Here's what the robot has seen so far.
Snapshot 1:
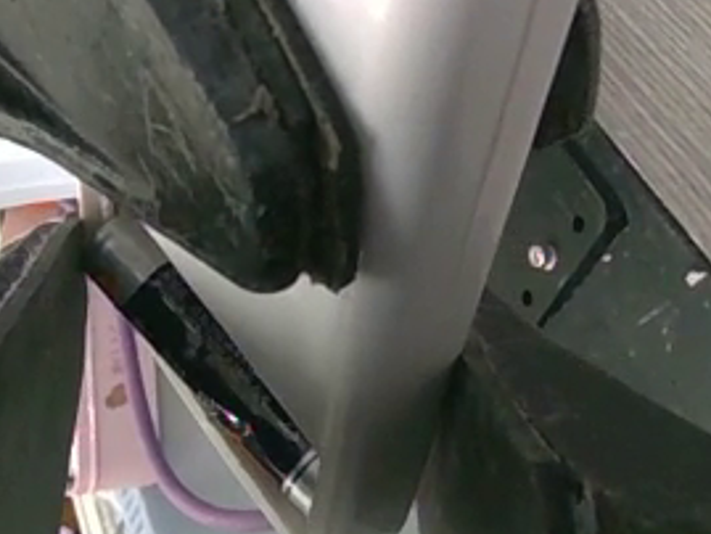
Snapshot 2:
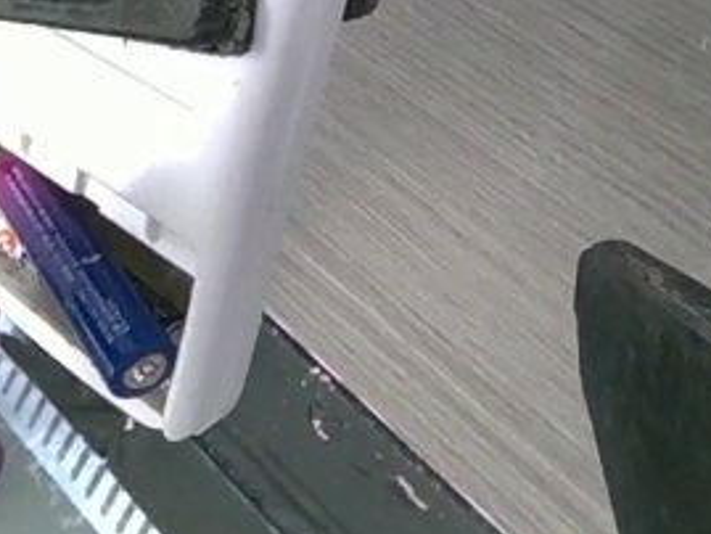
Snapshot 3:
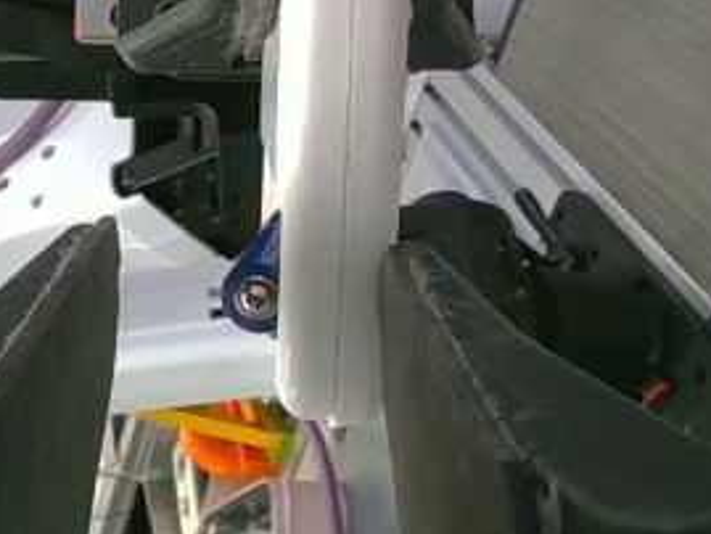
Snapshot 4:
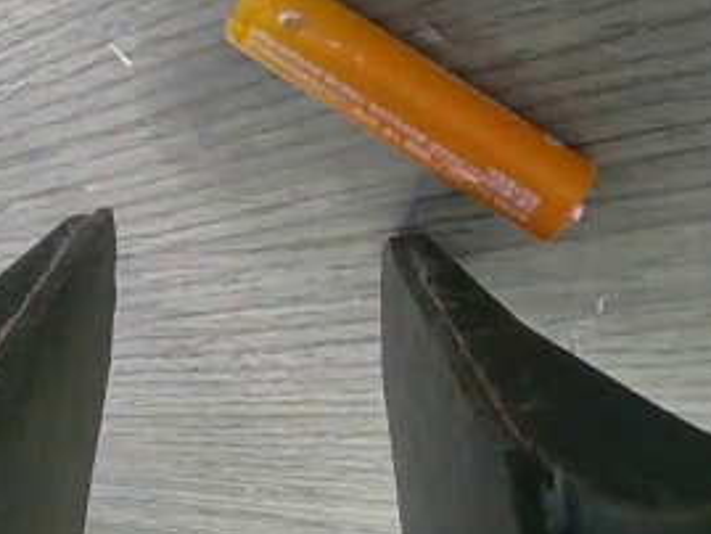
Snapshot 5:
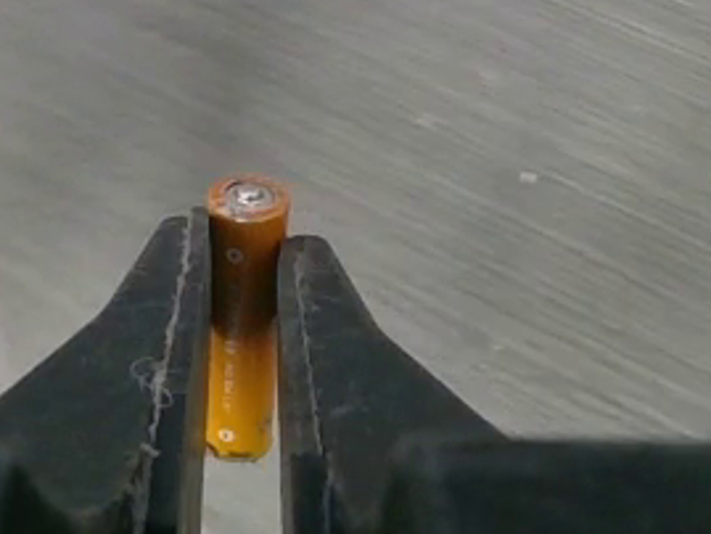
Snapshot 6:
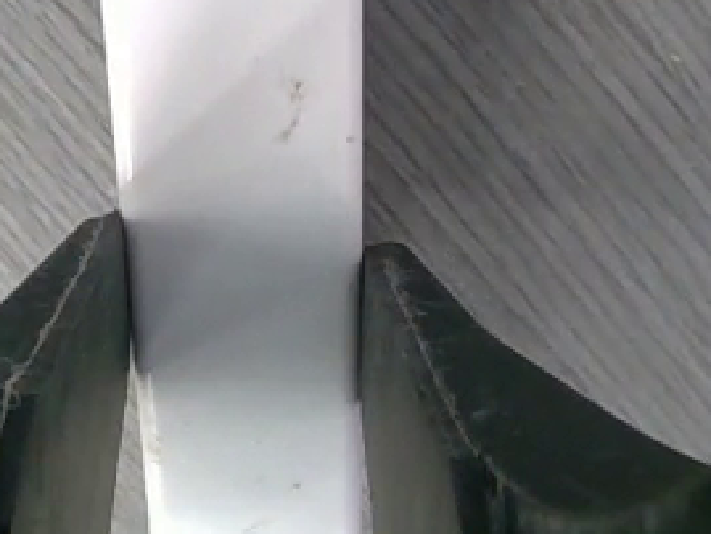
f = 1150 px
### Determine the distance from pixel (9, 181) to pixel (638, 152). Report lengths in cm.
9.6 centimetres

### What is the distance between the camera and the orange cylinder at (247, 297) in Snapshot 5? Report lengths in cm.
14.2 centimetres

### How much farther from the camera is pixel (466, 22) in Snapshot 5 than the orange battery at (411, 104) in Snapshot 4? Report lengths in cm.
21.8 centimetres

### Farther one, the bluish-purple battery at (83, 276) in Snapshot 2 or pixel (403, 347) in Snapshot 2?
pixel (403, 347) in Snapshot 2

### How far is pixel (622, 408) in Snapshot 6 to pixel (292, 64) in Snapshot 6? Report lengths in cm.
8.4 centimetres

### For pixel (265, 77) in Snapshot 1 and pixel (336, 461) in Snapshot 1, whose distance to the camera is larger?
pixel (336, 461) in Snapshot 1

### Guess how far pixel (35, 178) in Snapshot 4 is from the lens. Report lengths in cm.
18.5 centimetres

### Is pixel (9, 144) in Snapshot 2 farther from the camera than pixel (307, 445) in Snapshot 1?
yes

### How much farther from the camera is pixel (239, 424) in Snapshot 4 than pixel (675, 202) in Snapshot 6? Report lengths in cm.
4.7 centimetres

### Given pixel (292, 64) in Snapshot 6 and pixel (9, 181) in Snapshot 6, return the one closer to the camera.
pixel (292, 64) in Snapshot 6

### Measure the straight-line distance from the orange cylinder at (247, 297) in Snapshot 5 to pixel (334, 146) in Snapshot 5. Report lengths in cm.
21.5 centimetres

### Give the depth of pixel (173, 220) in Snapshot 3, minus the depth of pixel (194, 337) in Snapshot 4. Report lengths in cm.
17.3 centimetres

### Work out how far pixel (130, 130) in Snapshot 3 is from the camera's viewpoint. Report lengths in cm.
36.8 centimetres

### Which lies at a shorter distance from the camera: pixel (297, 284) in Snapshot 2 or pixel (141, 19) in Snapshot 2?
pixel (141, 19) in Snapshot 2

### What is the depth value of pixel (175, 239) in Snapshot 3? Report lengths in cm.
37.6 centimetres

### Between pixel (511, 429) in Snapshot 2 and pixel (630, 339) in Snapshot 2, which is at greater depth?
pixel (511, 429) in Snapshot 2

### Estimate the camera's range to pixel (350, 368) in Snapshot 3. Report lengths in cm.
15.1 centimetres

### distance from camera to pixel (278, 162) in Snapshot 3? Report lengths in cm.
15.0 centimetres

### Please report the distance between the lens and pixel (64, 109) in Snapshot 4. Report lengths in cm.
16.8 centimetres

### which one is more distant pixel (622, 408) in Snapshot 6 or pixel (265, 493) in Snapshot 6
pixel (622, 408) in Snapshot 6

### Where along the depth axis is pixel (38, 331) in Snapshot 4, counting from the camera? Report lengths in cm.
10.4 centimetres

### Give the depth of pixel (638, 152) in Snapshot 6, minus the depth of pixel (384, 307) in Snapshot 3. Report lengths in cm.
2.4 centimetres

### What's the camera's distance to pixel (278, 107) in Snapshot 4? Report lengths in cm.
14.4 centimetres

